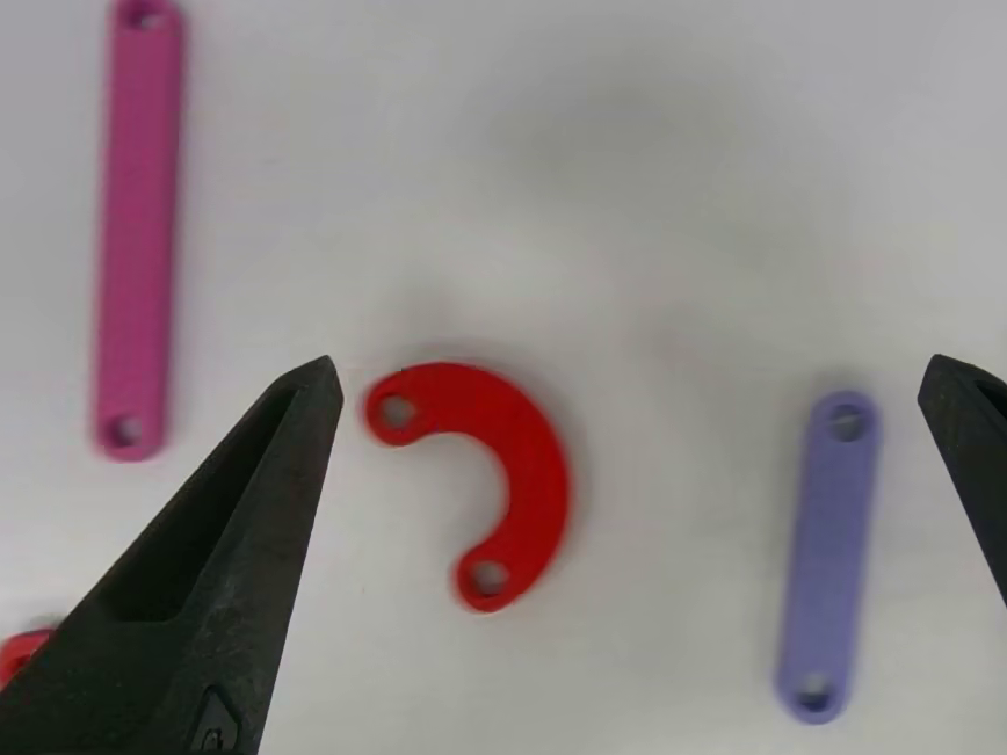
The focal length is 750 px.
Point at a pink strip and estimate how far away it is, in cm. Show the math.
Location: (146, 62)
Endpoints: (102, 228), (173, 231)
Apparent size = √((173 - 102)² + (231 - 228)²) = 71 px
Actual size ≈ 1.9 cm
Distance = focal length × actual size / apparent size = 750 × 1.9 / 71 = 20.1 cm
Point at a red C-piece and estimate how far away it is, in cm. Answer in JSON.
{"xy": [434, 398], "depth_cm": 20.0}
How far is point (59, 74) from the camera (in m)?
0.214
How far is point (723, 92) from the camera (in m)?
0.212
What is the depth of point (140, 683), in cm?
6.7
